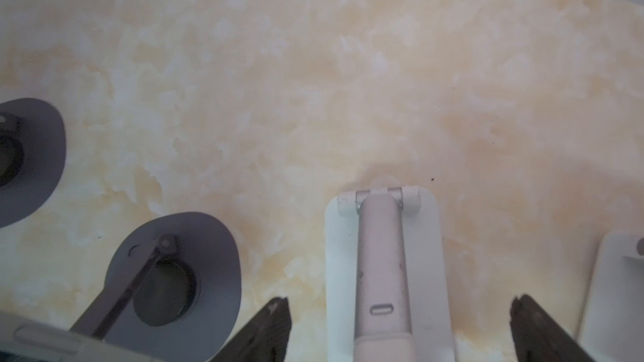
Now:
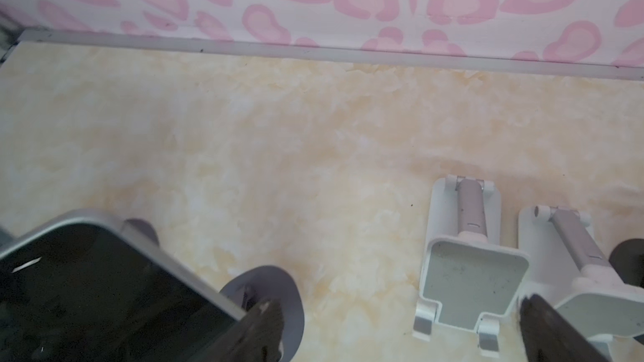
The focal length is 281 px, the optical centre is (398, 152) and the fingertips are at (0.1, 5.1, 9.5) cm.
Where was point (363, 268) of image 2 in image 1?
[340, 255]
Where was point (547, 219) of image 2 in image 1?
out of view
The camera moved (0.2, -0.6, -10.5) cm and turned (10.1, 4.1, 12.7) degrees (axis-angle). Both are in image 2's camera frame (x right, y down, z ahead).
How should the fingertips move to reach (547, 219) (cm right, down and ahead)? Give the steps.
Match in image 1: out of view, so can't triangulate
Depth ≈ 24.8 cm
Right of the camera ≈ 13.2 cm
Down from the camera ≈ 5.5 cm
From the fingertips = (right, down, depth) - fingertips = (13.2, 5.5, 24.8) - (0.1, 5.1, 9.5) = (13.1, 0.4, 15.3) cm
Between the fingers? no
